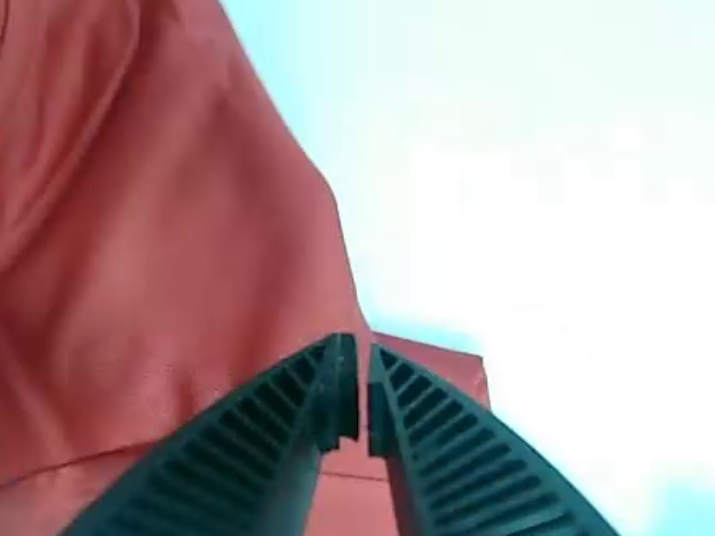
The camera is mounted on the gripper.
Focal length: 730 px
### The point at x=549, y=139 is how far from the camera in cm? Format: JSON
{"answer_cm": 22.7}

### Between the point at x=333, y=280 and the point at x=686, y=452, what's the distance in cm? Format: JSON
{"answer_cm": 12.9}

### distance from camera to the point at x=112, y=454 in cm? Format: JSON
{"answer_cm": 20.6}

